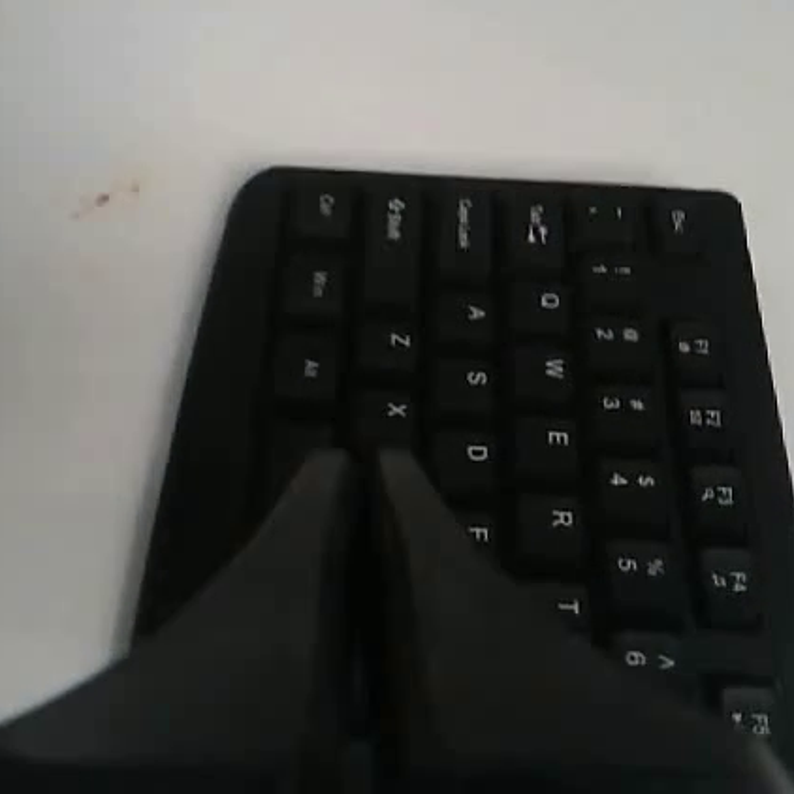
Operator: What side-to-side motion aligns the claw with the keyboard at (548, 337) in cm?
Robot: right: 5.0
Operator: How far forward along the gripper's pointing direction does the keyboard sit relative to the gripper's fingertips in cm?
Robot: 11.4
